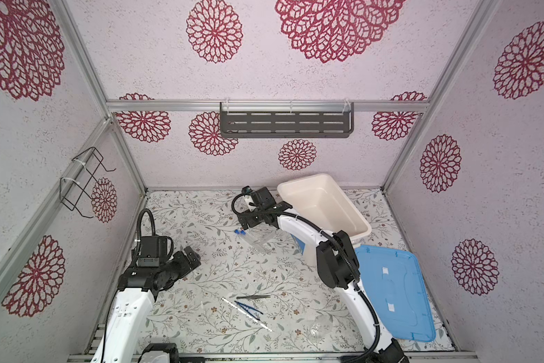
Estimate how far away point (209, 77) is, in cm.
88.9
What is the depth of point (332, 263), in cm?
63.6
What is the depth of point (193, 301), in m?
0.90
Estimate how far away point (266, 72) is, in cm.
87.1
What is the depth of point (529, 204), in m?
0.64
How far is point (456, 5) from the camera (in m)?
0.74
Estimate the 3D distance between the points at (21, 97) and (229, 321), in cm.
83.0
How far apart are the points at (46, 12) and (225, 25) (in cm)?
48.3
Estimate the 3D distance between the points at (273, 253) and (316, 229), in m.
0.36
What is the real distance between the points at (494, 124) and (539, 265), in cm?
39.0
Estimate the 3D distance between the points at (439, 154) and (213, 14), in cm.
89.8
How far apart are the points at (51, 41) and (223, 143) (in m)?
0.61
